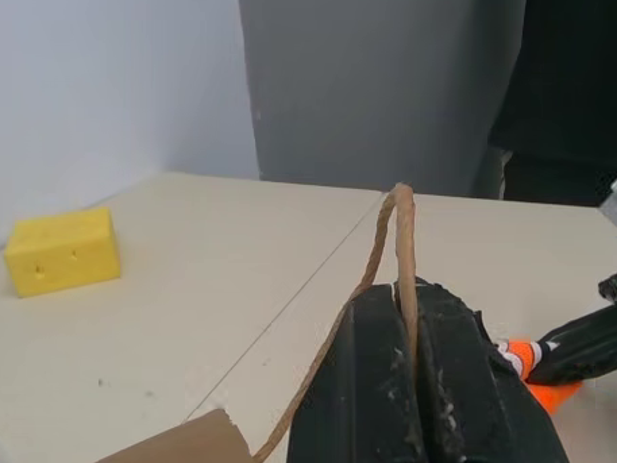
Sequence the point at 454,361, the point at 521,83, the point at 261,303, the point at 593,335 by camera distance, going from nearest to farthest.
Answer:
the point at 454,361, the point at 593,335, the point at 261,303, the point at 521,83

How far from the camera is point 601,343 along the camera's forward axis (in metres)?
0.275

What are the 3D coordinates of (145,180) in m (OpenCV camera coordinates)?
(-0.253, -0.079, 0.864)

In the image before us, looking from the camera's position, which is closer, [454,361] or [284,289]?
[454,361]

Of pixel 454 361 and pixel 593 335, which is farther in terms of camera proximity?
pixel 593 335

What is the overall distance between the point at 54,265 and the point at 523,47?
2.621 feet

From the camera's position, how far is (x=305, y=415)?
6.3 centimetres

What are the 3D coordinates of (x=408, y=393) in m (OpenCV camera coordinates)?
(0.012, 0.019, 0.060)

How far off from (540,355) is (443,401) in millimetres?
267

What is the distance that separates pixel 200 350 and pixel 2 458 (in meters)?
0.151

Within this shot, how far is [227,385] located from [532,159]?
72.8 cm

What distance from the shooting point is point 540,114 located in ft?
2.941

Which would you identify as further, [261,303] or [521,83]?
[521,83]

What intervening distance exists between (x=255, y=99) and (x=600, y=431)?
0.906 meters

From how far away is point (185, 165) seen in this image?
0.936 metres

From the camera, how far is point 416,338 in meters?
0.070

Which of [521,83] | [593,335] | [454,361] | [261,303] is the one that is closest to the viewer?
[454,361]

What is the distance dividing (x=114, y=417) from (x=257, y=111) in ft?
2.624

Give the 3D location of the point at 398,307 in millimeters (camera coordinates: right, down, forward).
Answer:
(13, 11, 75)

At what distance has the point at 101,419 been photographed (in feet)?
1.240

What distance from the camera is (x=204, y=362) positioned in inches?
16.84

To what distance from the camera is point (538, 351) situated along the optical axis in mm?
293

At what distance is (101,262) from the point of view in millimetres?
560
